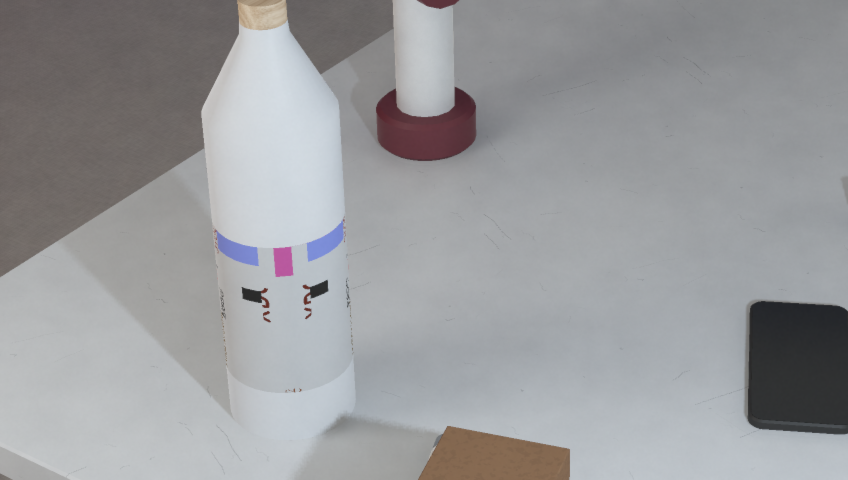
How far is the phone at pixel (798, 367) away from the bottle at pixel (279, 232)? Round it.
39 cm

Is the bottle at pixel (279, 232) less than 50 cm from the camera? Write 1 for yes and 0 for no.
0

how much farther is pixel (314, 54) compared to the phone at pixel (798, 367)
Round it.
203 cm

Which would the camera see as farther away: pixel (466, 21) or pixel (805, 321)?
pixel (466, 21)

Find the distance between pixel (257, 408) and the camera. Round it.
132 cm

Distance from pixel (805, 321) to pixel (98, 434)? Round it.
51 cm

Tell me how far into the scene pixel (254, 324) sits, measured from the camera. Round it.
128 cm

